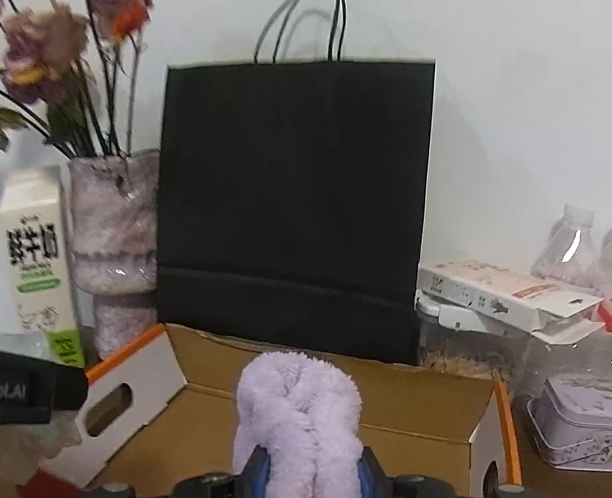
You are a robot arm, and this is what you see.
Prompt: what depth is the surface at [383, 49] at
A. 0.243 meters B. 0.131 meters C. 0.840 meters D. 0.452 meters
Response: D. 0.452 meters

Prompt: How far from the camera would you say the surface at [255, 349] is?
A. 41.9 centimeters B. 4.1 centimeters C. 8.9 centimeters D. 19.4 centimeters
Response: A. 41.9 centimeters

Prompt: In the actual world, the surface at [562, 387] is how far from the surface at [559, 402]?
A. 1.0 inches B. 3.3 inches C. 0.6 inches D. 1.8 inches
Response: A. 1.0 inches

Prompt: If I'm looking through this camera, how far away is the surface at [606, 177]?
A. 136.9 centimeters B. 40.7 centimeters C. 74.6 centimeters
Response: B. 40.7 centimeters

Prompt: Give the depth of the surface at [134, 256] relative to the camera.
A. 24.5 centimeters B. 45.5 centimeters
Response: B. 45.5 centimeters

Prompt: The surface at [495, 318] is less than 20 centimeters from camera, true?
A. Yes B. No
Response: B. No

